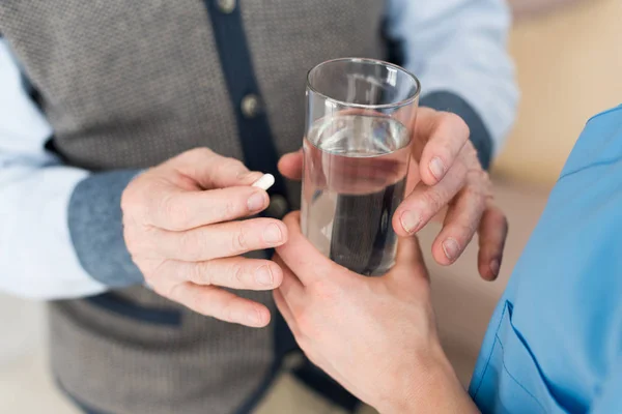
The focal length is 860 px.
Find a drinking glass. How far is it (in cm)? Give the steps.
Position in the image: (357, 159)
Edges: (350, 269), (363, 60)
Size in the image = √((363 - 350)² + (269 - 60)²) = 209 px
Real size ≈ 12.8 cm
Depth = focal length · real size / size in the image = 860 · 12.8 / 209 = 52.7 cm
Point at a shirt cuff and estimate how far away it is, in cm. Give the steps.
Position in the image: (103, 229)
Edges: (95, 173), (111, 287)
Size in the image = √((111 - 95)² + (287 - 173)²) = 115 px
Real size ≈ 8.1 cm
Depth = focal length · real size / size in the image = 860 · 8.1 / 115 = 60.6 cm
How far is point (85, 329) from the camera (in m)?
0.748
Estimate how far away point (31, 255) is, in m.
0.640
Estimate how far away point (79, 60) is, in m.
0.620
